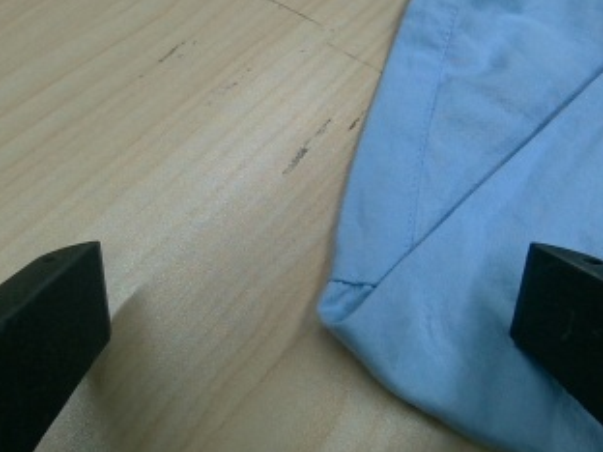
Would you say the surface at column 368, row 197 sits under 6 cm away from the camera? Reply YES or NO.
NO
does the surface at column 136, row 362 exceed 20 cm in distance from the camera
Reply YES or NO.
NO
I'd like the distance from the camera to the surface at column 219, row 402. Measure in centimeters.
About 9.1 cm
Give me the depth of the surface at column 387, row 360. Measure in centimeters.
About 9.6 cm
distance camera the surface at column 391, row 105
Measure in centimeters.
About 13.3 cm
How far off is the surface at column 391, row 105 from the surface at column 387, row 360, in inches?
About 3.1 in
